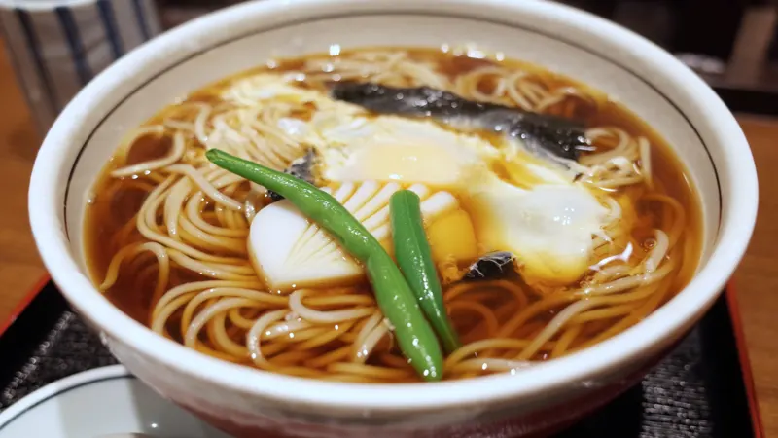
How far does the camera sit from point (x=544, y=152) in metres? Just the number.
0.329
When you look at this photo, can you tell me which of the two, point (x=229, y=65) or the green bean seen at (x=361, y=250), is positioned farther away from the camera that took it?
point (x=229, y=65)
What's the range from the camera to the sliced kamaboko seen at (x=316, y=249) in metres? Just the number.
0.286
Estimate depth: point (x=497, y=68). In metres, please. Just the number.
0.378
How far away from the viewer does point (x=56, y=158) sit in metres? Just the number.
0.285
